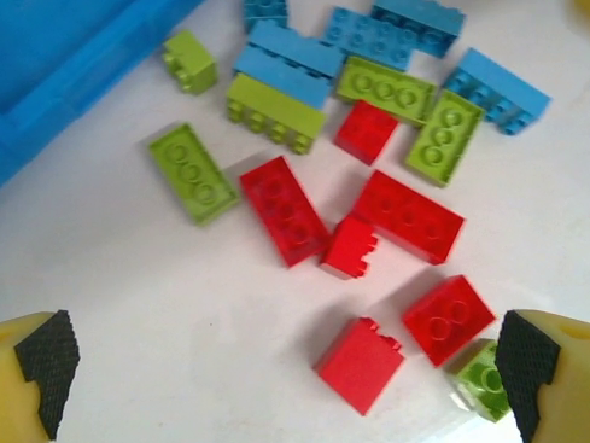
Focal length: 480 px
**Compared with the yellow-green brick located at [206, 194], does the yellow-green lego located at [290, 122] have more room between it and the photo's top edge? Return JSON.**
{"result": "no"}

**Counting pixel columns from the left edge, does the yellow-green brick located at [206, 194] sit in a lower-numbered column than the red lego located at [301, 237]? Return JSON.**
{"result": "yes"}

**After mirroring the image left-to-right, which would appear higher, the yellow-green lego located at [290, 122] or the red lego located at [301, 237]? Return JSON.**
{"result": "the yellow-green lego"}

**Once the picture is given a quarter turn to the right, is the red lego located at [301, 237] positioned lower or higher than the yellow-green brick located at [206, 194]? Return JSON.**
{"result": "lower"}

